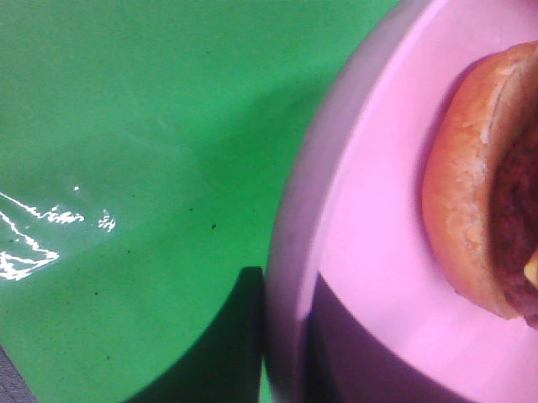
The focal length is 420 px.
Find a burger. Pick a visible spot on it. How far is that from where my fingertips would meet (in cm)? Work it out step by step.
Where the fingertips would meet: pixel (270, 295), depth ≈ 12.0 cm
Burger: pixel (471, 218), depth ≈ 13.6 cm
Ahead = object depth − fingertip depth = 13.6 − 12.0 = 1.6 cm
Right of the fingertips ≈ 6.4 cm
Down from the fingertips ≈ -2.1 cm
Total distance = √(ahead² + right² + down²) = √(1.6² + 6.4² + (-2.1)²) = 6.9 cm
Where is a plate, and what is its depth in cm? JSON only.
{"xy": [370, 253], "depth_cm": 13.9}
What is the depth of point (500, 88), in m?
0.13
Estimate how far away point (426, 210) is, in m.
0.15
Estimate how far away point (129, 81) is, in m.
0.23
